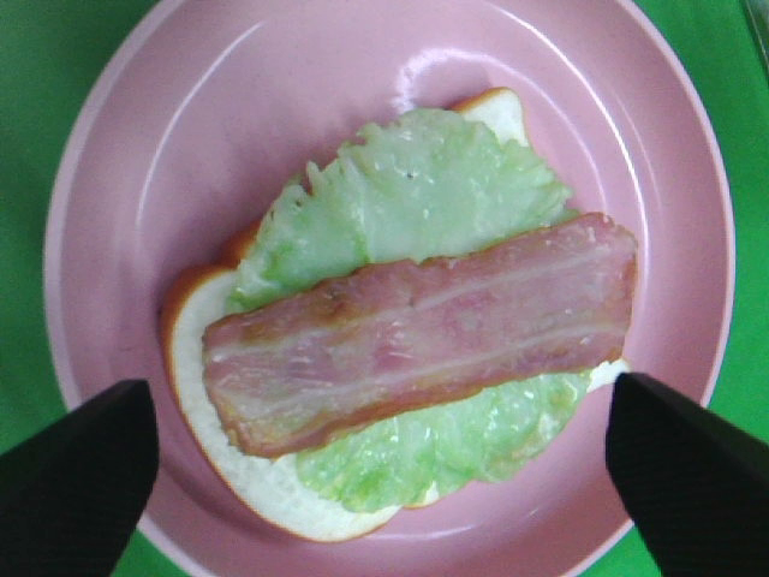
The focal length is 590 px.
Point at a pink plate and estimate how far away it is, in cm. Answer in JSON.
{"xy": [220, 95], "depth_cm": 16.6}
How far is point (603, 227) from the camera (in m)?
0.189
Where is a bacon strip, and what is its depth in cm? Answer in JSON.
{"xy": [388, 339], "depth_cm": 16.8}
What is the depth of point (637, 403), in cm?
10.4
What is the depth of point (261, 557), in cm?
17.1
